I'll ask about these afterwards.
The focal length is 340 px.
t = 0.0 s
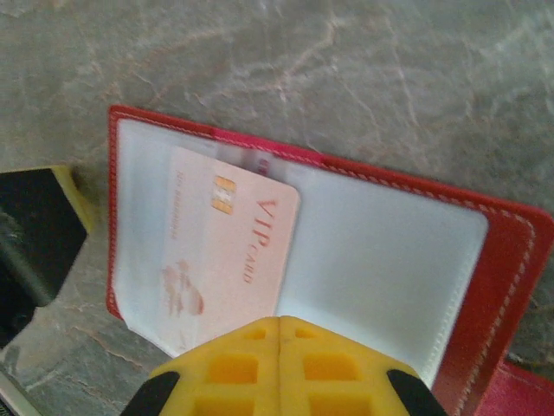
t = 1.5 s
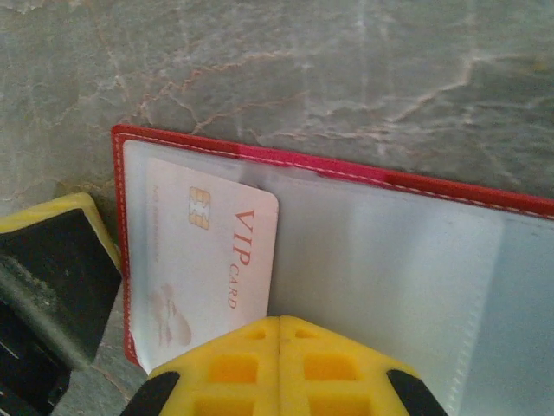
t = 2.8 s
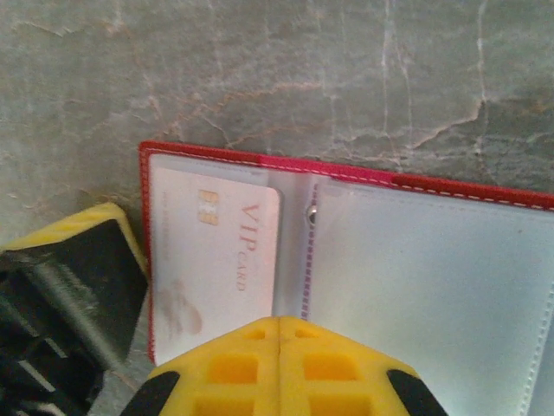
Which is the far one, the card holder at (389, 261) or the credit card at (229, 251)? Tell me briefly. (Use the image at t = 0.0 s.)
The credit card, it's more distant.
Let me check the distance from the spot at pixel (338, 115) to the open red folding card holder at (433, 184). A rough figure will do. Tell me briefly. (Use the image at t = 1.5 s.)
Best guess: 1 inch.
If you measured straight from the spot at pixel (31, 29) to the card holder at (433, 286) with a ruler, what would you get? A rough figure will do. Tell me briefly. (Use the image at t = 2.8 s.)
~9 inches
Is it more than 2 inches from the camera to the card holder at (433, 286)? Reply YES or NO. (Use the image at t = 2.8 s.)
YES
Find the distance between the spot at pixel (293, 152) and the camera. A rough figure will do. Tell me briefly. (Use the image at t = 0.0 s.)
Estimated at 4 inches.
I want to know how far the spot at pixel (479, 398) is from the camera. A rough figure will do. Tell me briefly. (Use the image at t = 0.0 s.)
The camera is 4 inches from the spot at pixel (479, 398).
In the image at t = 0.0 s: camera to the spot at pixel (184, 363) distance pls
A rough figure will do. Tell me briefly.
Close to 3 inches.
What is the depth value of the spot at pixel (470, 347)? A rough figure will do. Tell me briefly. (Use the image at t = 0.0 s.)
4 inches or so.
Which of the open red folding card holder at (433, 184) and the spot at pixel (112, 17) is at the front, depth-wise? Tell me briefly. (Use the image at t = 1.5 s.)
I'd say the open red folding card holder at (433, 184).
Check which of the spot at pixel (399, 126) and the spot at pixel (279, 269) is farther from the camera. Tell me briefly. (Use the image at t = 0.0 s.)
The spot at pixel (279, 269) sits farther back.
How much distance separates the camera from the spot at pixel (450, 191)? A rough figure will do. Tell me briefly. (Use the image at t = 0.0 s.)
3 inches, roughly.
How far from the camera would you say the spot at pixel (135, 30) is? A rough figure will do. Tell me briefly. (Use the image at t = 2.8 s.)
Roughly 5 inches.
